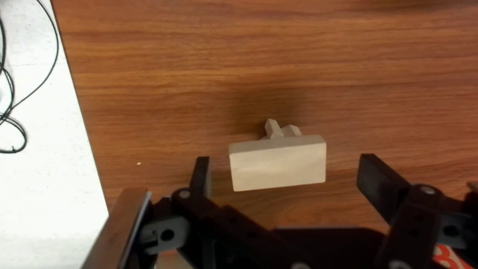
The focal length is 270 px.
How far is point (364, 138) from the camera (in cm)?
20.5
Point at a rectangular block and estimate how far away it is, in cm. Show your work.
Location: (281, 161)
Edge pixels: (230, 167), (325, 157)
Apparent span = √((325 - 230)² + (167 - 157)²) = 96 px
Actual span ≈ 5.6 cm
Depth = focal length · actual span / apparent span = 270 · 5.6 / 96 = 15.8 cm
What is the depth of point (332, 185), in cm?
22.1
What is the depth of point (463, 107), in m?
0.196
